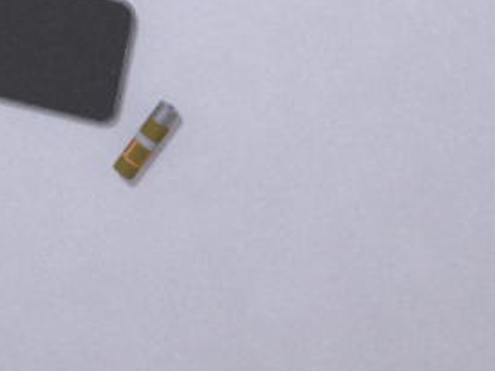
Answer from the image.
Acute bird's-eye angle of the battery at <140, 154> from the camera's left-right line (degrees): 52 deg
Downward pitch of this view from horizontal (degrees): 72 deg
